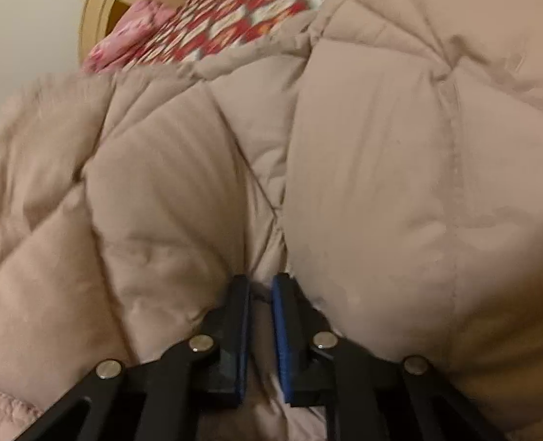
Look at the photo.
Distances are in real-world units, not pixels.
Between the spot at (x=350, y=281) and the spot at (x=459, y=362), the distance is 4.6 centimeters.
The camera is separated from the spot at (x=350, y=281) by 9.6 centimeters.
From where the picture was taken, the spot at (x=195, y=201) is about 11.7 centimeters away.
Along the camera's viewing axis, the spot at (x=459, y=362) is 6.6 centimeters out.
The distance from the spot at (x=195, y=201) to the spot at (x=219, y=218) is 1.2 centimeters.
From the camera's viewpoint, the closer of the spot at (x=190, y=18) and the spot at (x=219, y=218) is the spot at (x=219, y=218).
Seen from the camera, of the spot at (x=121, y=284) and the spot at (x=421, y=331) the further one is the spot at (x=121, y=284).
